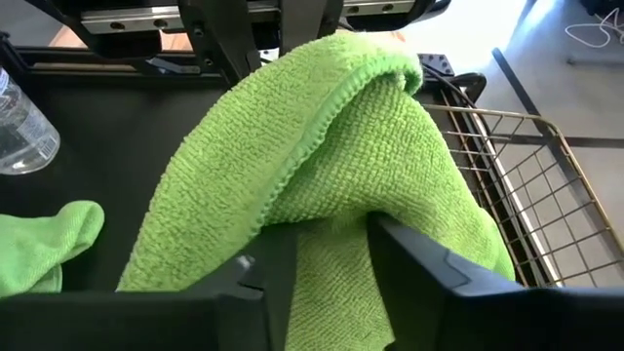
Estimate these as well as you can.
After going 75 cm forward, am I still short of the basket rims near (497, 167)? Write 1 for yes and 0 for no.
0
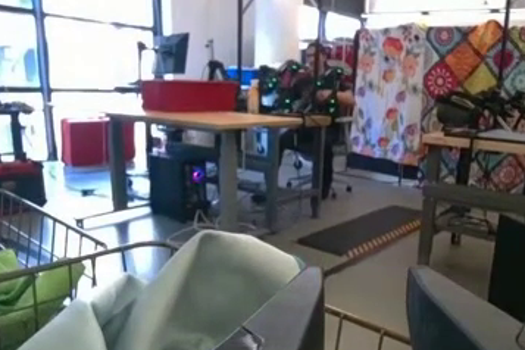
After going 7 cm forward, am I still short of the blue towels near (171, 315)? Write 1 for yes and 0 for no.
1
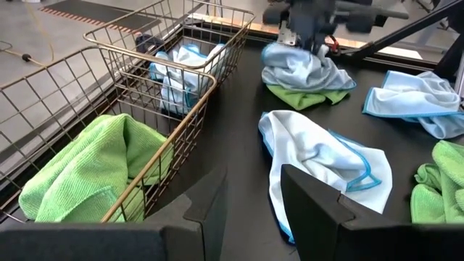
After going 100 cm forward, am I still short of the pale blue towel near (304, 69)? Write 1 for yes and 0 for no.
0
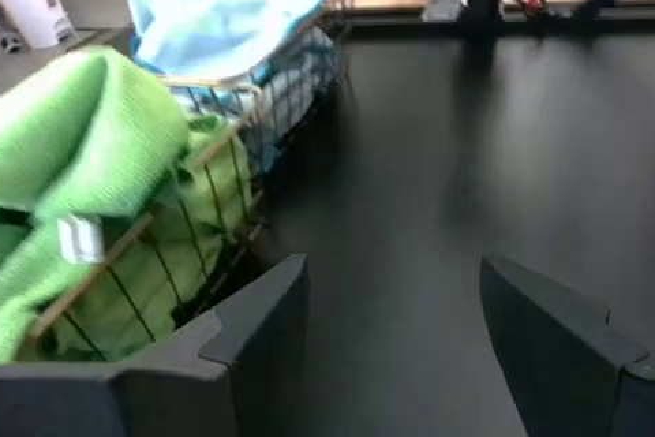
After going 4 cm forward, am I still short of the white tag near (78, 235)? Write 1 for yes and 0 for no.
1
